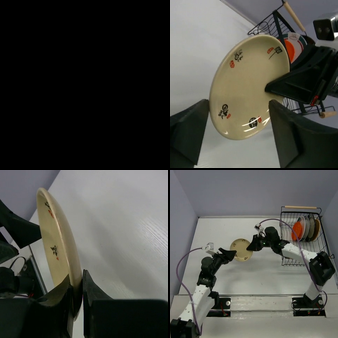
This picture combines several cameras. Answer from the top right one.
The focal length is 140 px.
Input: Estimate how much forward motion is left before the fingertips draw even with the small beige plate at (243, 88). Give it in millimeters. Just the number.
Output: 37
